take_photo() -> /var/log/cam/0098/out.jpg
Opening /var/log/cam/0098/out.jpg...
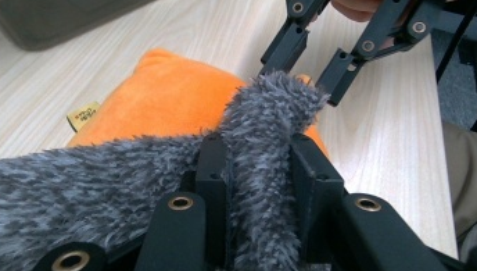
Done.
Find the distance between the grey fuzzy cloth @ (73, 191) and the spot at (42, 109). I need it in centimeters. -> I'd say 18.6 centimetres.
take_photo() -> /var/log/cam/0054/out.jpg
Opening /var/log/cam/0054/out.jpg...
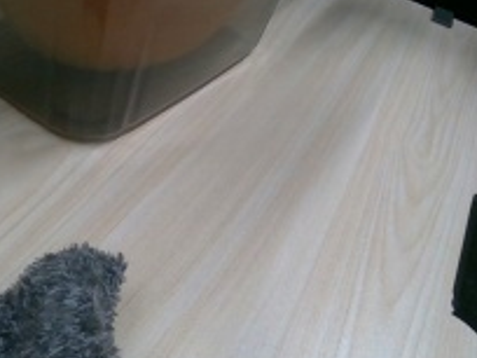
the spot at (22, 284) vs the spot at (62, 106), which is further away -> Looks like the spot at (62, 106).
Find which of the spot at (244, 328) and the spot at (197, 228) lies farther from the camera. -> The spot at (197, 228) is more distant.
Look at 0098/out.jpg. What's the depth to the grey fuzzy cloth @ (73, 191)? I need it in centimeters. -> That's 9.0 centimetres.
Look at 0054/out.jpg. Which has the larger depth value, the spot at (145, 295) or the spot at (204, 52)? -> That would be the spot at (204, 52).
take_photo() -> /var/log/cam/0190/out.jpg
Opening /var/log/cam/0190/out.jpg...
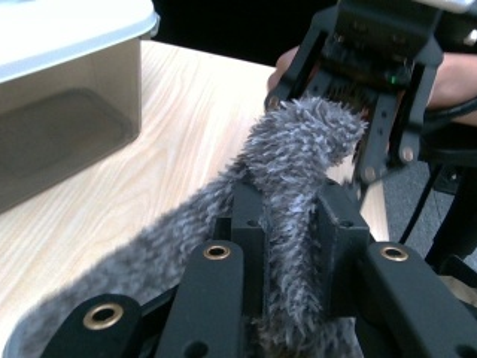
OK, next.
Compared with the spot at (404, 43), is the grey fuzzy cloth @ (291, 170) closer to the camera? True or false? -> true
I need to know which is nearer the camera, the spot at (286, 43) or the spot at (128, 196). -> It looks like the spot at (128, 196) is nearer.
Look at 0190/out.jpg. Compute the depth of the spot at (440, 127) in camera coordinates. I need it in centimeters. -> I'd say 33.6 centimetres.
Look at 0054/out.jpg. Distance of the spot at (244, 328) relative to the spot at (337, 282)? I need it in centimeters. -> approx 5.6 centimetres
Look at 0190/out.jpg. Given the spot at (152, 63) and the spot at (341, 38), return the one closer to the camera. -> Looks like the spot at (341, 38).
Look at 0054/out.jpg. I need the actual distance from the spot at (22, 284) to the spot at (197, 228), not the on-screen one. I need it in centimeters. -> Somewhere around 9.1 centimetres.
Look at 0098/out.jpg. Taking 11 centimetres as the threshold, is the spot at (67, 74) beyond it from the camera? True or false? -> true
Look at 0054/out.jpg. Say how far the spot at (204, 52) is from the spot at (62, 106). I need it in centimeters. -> ~9.3 centimetres
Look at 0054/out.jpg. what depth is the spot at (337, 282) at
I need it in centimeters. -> Maybe 23.6 centimetres.
